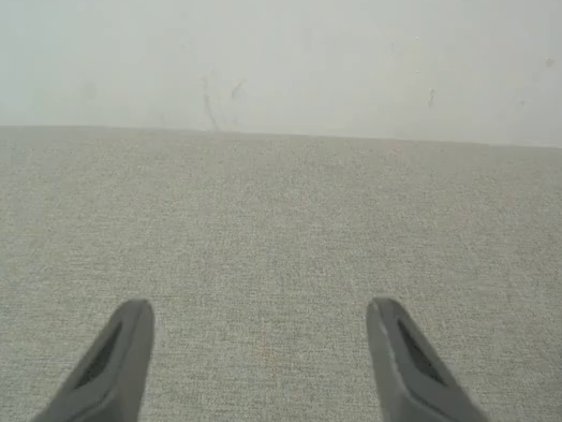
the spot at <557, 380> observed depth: 0.224 m
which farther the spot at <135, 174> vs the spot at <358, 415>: the spot at <135, 174>
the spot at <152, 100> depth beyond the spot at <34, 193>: 0.276 m
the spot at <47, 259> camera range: 0.301 m
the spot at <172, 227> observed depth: 0.328 m
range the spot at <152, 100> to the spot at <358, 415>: 0.523 m
